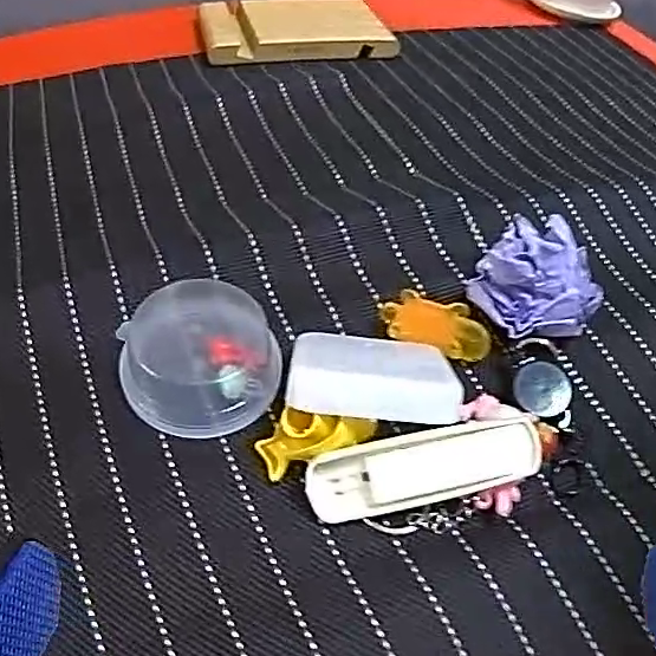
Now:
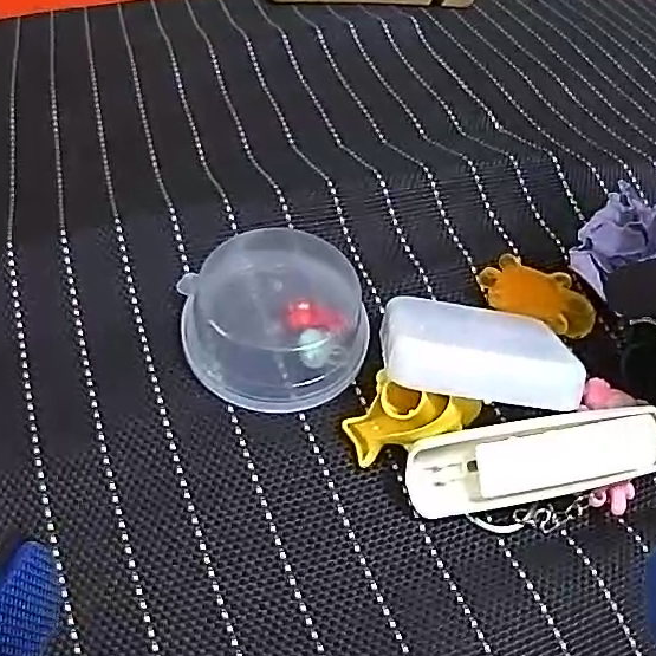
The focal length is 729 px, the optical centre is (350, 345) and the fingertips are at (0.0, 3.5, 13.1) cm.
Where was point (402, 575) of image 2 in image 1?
[308, 573]
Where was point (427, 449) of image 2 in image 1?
[324, 463]
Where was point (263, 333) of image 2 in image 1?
[189, 370]
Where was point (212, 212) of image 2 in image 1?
[147, 266]
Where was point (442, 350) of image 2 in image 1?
[338, 377]
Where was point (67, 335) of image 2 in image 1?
[25, 379]
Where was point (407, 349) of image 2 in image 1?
[305, 378]
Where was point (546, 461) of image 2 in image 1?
[430, 469]
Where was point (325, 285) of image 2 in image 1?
[242, 327]
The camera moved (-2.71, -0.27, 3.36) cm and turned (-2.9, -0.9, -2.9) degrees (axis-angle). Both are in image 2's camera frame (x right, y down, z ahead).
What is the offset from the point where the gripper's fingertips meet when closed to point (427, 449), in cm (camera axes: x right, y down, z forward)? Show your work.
In image 1: (324, 463)
Lens distortion: small
Without the rotation = (324, 463) rotated by (2.9, 0.9, 2.9) degrees = (331, 424)
Parallax in x = 331 - 427 = -96 px
Pixels from centre = 331 - 350 = -19 px
Depth = (focal length * move right - pixels from centre * move ahead) / parallax = (729 * (-2.71) - (-19) * 3.36) / (-96) = (-1975.59 - (-63.84)) / (-96) = -1911.75 / (-96) = 19.9 cm
Right of the camera = (x - centre x) * depth / focal length = (427 - 350) * 19.9 / 729 = 2.1 cm
Down from the camera = (y - centre y) * depth / focal length = (449 - 345) * 19.9 / 729 = 2.8 cm
From the fingertips = (right, down, depth) - fingertips = (2.1, 2.8, 19.9) - (0.0, 3.5, 13.1) = (2.1, -0.7, 6.8) cm
Would the fingertips close on that exact spot? no
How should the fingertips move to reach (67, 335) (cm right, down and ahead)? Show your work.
In image 1: (25, 379)
Lens distortion: too large to triangulate
Estimated depth ~ 22.4 cm
Right of the camera ~ -9.2 cm
Down from the camera ~ -0.4 cm
From the fingertips = (right, down, depth) - fingertips = (-9.2, -0.4, 22.4) - (0.0, 3.5, 13.1) = (-9.2, -3.9, 9.3) cm
Would the fingertips close on that exact spot? no
